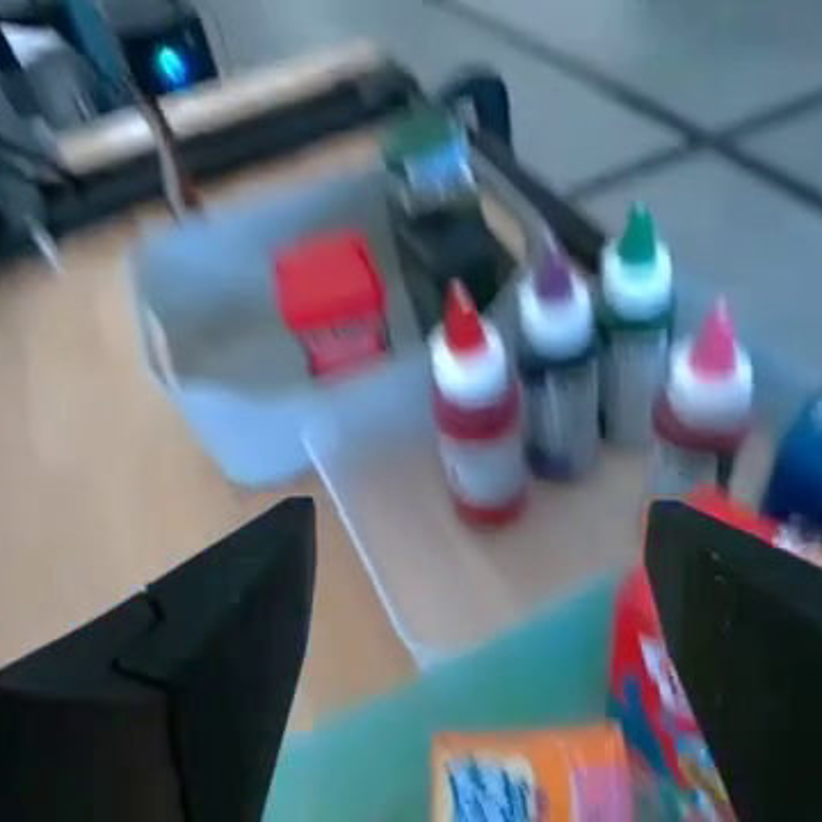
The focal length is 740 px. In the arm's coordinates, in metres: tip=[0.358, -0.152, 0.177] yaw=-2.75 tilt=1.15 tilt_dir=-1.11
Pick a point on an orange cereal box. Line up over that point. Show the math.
Orange cereal box: at (530, 775)
Going straight down, the gripper lands at: (519, 721)
Error right in the image ~ 0.001 m
Error up in the image ~ -0.011 m
Image right, in the arm's axes = (cos(yaw), sin(yaw)) = (cos(-2.75), sin(-2.75)) = (-0.924, -0.382)
Image up, in the arm's axes = (-sin(yaw), cos(yaw)) = (0.382, -0.924)
Move = error right * image right + error up * image up = 0.001 * (-0.924, -0.382) + (-0.011) * (0.382, -0.924) = (-0.005, 0.010) m
New position = tip + move = (0.358, -0.152) + (-0.005, 0.010) = (0.353, -0.142) m
Length of the move = sqrt((-0.005)**2 + 0.010**2) = 0.011 m
Lined up before the move (within 0.02 m)? 0.011 < 0.02, so yes
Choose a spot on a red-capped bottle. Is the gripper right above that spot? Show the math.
Red-capped bottle: at (476, 387)
Going straight down, the gripper lands at: (519, 721)
Error right in the image ~ -0.006 m
Error up in the image ~ 0.135 m
Image right, in the arm's axes = (cos(yaw), sin(yaw)) = (cos(-2.75), sin(-2.75)) = (-0.924, -0.382)
Image up, in the arm's axes = (-sin(yaw), cos(yaw)) = (0.382, -0.924)
Move = error right * image right + error up * image up = -0.006 * (-0.924, -0.382) + 0.135 * (0.382, -0.924) = (0.057, -0.122) m
New position = tip + move = (0.358, -0.152) + (0.057, -0.122) = (0.415, -0.274) m
Length of the move = sqrt(0.057**2 + (-0.122)**2) = 0.135 m
Lined up (within 0.02 m)? 0.135 >= 0.02, so no
